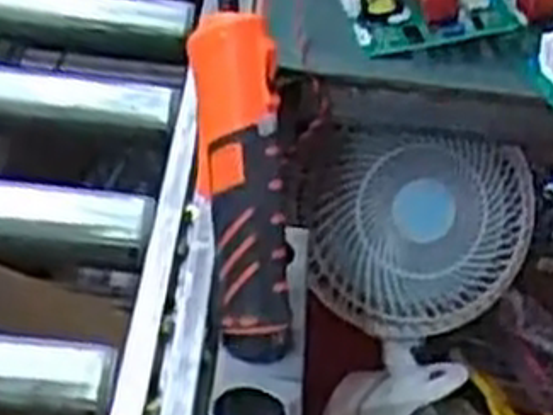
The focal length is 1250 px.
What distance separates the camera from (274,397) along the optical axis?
695mm

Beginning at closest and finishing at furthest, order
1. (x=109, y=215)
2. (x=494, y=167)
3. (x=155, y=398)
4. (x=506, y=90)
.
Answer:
(x=155, y=398)
(x=109, y=215)
(x=506, y=90)
(x=494, y=167)

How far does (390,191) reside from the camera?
0.980 m

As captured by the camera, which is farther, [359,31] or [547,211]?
[547,211]

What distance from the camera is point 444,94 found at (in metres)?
0.877

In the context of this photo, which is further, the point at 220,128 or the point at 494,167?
the point at 494,167

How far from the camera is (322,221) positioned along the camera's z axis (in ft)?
3.319

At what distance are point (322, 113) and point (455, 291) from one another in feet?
0.762

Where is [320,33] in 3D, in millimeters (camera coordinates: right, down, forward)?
(31, -122, 875)

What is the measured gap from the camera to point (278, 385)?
0.696 metres

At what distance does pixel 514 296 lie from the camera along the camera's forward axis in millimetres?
1170

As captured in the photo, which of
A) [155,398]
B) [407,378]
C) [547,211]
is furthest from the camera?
[547,211]

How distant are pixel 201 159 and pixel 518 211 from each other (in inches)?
16.07

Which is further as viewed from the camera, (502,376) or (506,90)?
(502,376)

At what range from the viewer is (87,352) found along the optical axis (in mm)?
678

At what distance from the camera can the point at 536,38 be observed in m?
0.922

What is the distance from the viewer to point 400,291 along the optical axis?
1.048 meters

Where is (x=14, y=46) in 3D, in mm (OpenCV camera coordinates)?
(-211, -130, 1035)

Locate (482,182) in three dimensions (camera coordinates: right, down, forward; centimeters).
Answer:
(16.3, -2.0, 98.1)

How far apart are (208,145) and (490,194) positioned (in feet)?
1.187

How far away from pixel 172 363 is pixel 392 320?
1.387ft

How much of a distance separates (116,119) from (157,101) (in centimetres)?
3.2

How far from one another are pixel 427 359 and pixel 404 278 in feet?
0.422
